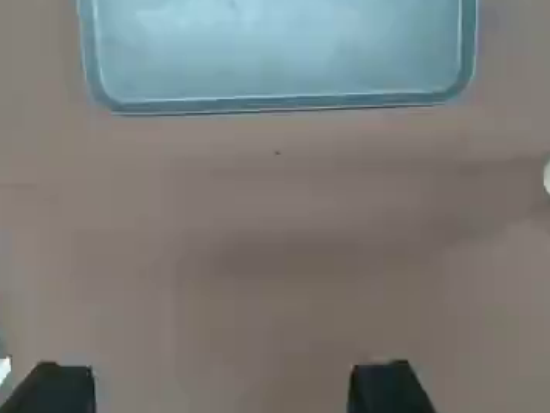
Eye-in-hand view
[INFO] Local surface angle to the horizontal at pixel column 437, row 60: 0 deg
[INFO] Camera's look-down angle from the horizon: 75 deg
